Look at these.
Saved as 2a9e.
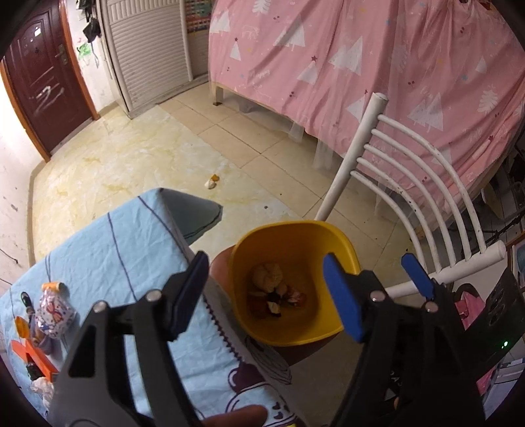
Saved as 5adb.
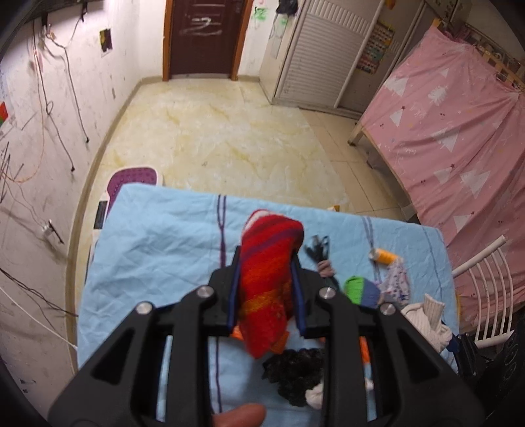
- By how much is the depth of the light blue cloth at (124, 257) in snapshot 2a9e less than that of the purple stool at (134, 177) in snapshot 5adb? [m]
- 0.760m
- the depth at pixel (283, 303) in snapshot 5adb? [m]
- 0.094m
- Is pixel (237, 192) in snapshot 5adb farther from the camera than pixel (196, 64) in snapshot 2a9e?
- no
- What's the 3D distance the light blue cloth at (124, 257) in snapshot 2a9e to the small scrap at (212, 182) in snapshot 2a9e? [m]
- 1.023m
